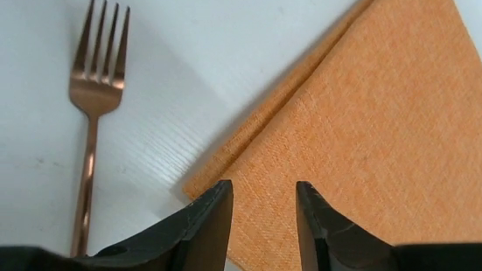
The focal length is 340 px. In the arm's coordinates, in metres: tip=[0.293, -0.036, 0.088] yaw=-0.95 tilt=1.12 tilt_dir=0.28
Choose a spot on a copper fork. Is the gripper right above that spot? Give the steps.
Copper fork: pixel (96, 91)
Where the gripper would land: (203, 190)
Error right in the picture: about -0.063 m
Error up in the picture: about 0.054 m
Picture right, in the arm's axes = (cos(yaw), sin(yaw)) = (cos(-0.95), sin(-0.95)) = (0.582, -0.813)
Picture up, in the arm's axes = (-sin(yaw), cos(yaw)) = (0.813, 0.582)
Move = error right * picture right + error up * picture up = -0.063 * (0.582, -0.813) + 0.054 * (0.813, 0.582) = (0.007, 0.083) m
Goal = tip + move = (0.293, -0.036) + (0.007, 0.083) = (0.300, 0.047) m
Length of the move = sqrt(0.007^2 + 0.083^2) = 0.083 m
Lined up (within 0.02 m)? 0.083 >= 0.02, so no
